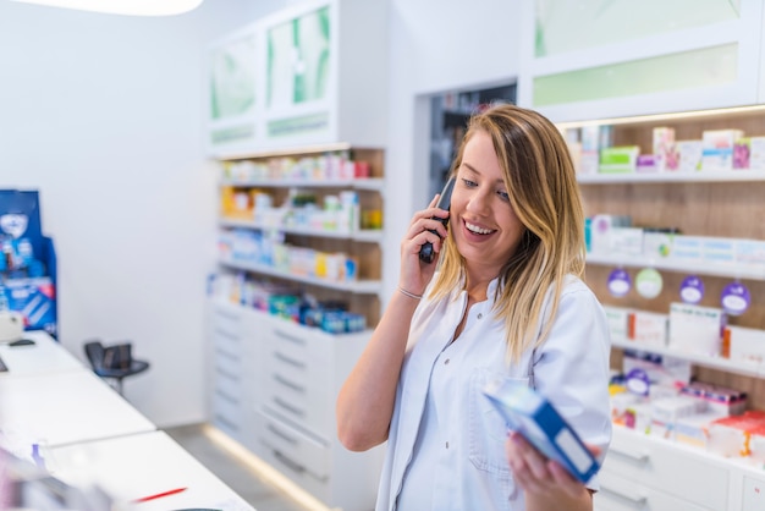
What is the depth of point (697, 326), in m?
2.561
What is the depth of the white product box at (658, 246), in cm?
267.2
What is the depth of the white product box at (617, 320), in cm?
280.5
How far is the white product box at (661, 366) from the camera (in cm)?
283.2
